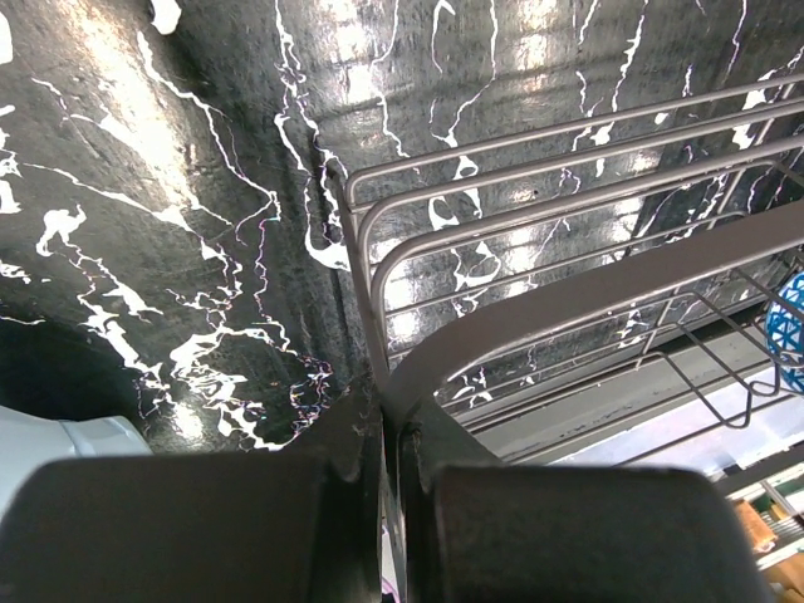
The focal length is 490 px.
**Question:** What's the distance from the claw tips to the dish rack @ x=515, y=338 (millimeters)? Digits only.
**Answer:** 67

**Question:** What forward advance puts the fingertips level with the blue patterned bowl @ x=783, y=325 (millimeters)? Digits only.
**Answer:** 130

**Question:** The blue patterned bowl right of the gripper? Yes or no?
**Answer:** Yes.

